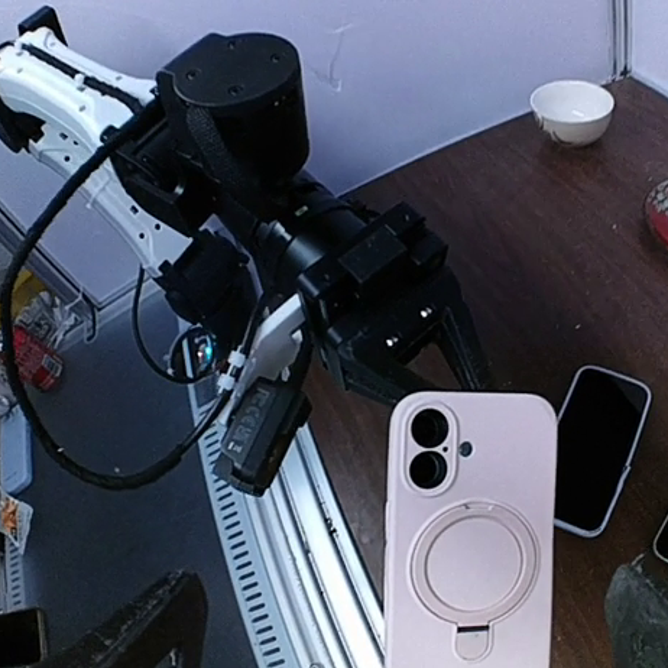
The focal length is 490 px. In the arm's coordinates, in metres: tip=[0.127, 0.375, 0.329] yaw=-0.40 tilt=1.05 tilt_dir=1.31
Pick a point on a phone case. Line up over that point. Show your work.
Phone case: at (470, 538)
Spot straight below the gripper: (474, 627)
Error right in the picture: about 0.002 m
Error up in the picture: about 0.038 m
Picture right, in the arm's axes = (cos(yaw), sin(yaw)) = (cos(-0.40), sin(-0.40)) = (0.921, -0.389)
Picture up, in the arm's axes = (-sin(yaw), cos(yaw)) = (0.389, 0.921)
Move = error right * picture right + error up * picture up = 0.002 * (0.921, -0.389) + 0.038 * (0.389, 0.921) = (0.017, 0.034) m
Goal = tip + move = (0.127, 0.375) + (0.017, 0.034) = (0.144, 0.409) m
Distance to move = sqrt(0.017^2 + 0.034^2) = 0.038 m
Lined up before the move (within 0.02 m)? 0.038 >= 0.02, so no
